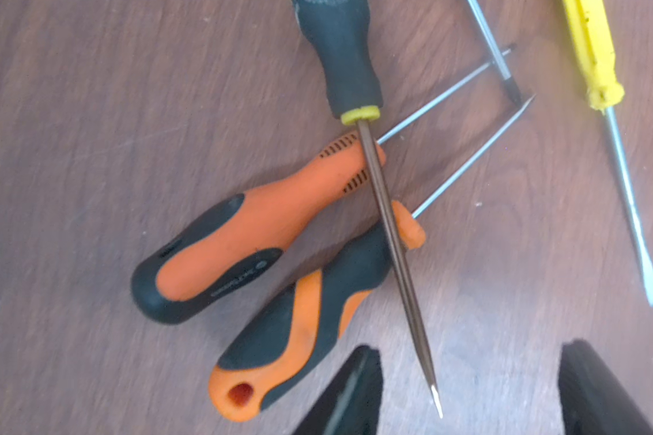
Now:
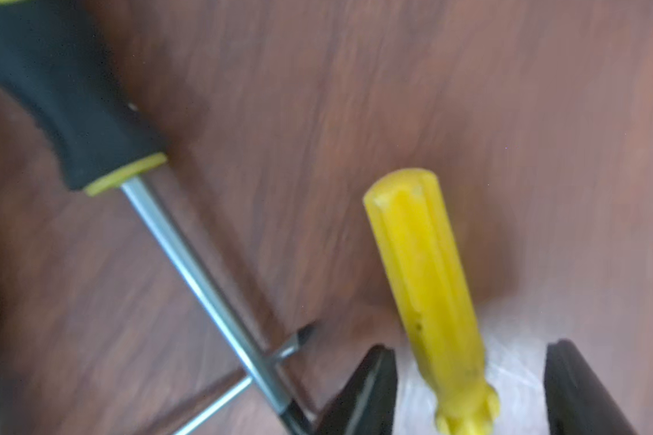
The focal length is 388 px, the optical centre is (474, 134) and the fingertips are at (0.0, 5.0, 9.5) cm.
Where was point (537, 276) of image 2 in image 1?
[630, 33]
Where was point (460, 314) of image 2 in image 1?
[603, 23]
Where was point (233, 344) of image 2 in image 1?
[485, 37]
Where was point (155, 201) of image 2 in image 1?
out of view
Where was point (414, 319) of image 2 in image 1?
[584, 15]
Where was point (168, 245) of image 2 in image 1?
out of view
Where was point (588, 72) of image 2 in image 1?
out of view
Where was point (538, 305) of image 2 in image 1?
[632, 52]
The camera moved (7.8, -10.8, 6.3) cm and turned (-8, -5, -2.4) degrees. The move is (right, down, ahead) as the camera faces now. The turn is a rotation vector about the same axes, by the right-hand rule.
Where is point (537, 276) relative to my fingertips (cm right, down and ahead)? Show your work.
Same point in image 1: (630, 33)
Lens distortion: small
With the camera's turn undone = (630, 33) rotated by (8, 5, 2.4) degrees = (685, -25)
Shift in y = -25 - 276 = -301 px
Pixels from centre = -25 - 134 = -159 px
Depth = (focal length × move down - pixels from centre × move ahead) / shift = (388 × (-10.8) - (-159) × 6.3) / (-301) = (-4190.4 - (-1001.7)) / (-301) = -3188.7 / (-301) = 10.6 cm
Right of the camera ≈ 1.7 cm
Down from the camera ≈ 3.6 cm
Offset = (right, down, depth) - fingertips = (1.7, 3.6, 10.6) - (0.0, 5.0, 9.5) = (1.7, -1.4, 1.1) cm
Between the fingers? no
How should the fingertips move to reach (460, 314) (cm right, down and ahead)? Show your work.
Same point in image 1: (603, 23)
Lens distortion: small
With the camera's turn undone = (603, 23) rotated by (8, 5, 2.4) degrees = (656, -37)
Shift in y = -37 - 314 = -351 px
Pixels from centre = -37 - 134 = -171 px
Depth = (focal length × move down - pixels from centre × move ahead) / shift = (388 × (-10.8) - (-171) × 6.3) / (-351) = (-4190.4 - (-1077.3)) / (-351) = -3113.1 / (-351) = 8.9 cm
Right of the camera ≈ -0.3 cm
Down from the camera ≈ 3.8 cm
Offset = (right, down, depth) - fingertips = (-0.3, 3.8, 8.9) - (0.0, 5.0, 9.5) = (-0.3, -1.2, -0.6) cm
Between the fingers? maybe
